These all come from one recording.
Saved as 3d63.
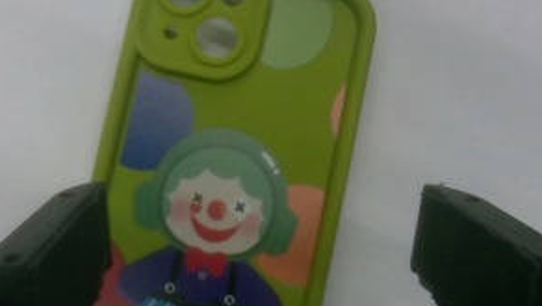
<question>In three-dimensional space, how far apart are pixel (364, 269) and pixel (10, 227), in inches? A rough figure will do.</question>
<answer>Around 5 inches</answer>
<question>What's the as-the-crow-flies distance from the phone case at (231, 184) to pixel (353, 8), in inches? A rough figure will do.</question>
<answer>Around 3 inches</answer>
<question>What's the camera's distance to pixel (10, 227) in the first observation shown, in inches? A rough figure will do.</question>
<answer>Around 5 inches</answer>
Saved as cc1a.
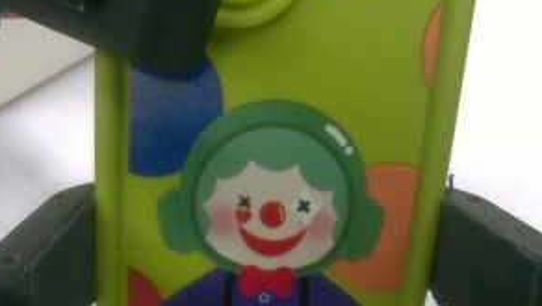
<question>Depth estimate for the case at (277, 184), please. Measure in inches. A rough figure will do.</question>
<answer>Around 3 inches</answer>
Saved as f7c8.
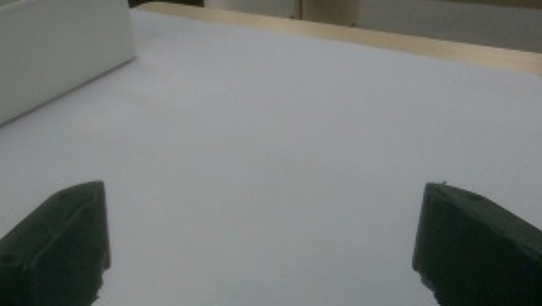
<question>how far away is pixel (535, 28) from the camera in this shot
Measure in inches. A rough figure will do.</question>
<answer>Around 72 inches</answer>
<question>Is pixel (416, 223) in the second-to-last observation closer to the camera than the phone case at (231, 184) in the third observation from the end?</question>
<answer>Yes</answer>
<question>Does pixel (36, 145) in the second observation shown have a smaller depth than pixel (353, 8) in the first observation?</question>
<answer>No</answer>
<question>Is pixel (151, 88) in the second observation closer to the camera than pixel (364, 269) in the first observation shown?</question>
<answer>Yes</answer>
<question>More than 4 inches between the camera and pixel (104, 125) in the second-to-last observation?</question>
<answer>No</answer>
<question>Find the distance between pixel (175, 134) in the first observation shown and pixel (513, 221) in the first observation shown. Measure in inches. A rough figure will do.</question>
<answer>Around 3 inches</answer>
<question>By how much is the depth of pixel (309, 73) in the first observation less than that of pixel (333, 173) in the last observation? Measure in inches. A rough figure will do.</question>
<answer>6 inches</answer>
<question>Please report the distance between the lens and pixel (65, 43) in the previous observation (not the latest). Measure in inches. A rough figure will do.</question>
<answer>Around 10 inches</answer>
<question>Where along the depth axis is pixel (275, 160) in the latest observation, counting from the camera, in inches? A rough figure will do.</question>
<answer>Around 11 inches</answer>
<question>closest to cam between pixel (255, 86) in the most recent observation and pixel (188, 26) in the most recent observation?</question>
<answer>Pixel (255, 86) in the most recent observation</answer>
